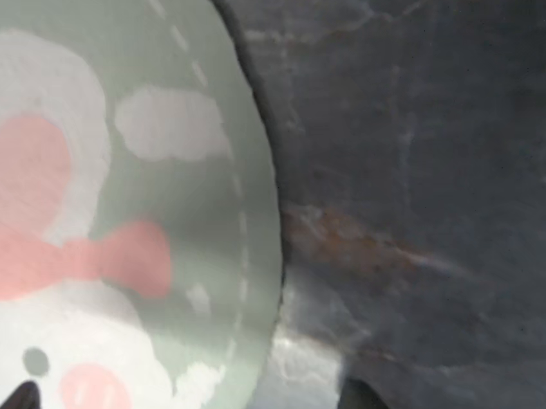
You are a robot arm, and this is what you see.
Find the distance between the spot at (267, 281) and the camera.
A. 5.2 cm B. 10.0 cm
B. 10.0 cm
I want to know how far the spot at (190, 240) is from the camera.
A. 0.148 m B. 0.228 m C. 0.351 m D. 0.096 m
D. 0.096 m
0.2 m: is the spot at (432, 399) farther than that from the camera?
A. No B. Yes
A. No
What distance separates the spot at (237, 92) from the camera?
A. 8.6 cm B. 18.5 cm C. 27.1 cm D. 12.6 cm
A. 8.6 cm
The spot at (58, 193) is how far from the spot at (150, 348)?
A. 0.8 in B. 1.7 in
B. 1.7 in
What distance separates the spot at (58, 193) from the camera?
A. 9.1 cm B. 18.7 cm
A. 9.1 cm
